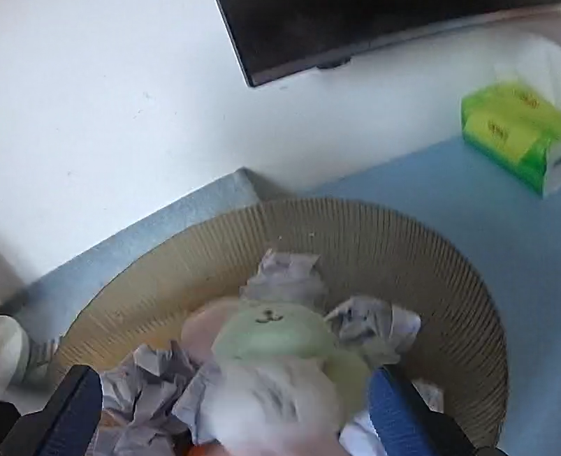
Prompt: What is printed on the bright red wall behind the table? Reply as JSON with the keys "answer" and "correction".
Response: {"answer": null, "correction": "The wall is white, not bright red, and no printing is visible on it."}

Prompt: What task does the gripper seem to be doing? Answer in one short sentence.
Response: It seems to be picking up a soft toy from, or placing it in, a large round bowl.

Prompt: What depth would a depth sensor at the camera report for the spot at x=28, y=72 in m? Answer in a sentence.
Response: The estimated depth of the spot at x=28, y=72 from the camera is 0.307 m.

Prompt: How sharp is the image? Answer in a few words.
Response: Soft and somewhat blurry.

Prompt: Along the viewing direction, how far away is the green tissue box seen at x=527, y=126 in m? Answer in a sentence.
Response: From where the picture was taken, the green tissue box seen at x=527, y=126 is about 0.342 m away.

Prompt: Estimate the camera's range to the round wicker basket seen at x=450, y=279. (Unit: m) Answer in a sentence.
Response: The camera is separated from the round wicker basket seen at x=450, y=279 by 0.218 m.

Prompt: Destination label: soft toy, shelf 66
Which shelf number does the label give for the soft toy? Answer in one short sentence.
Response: The label says the soft toy goes on shelf 66.

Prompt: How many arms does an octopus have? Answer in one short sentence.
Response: An octopus has eight arms.

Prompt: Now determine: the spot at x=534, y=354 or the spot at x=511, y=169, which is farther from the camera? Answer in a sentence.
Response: Between the spot at x=511, y=169 and the spot at x=534, y=354, the one that lies farther from the camera is the spot at x=511, y=169.

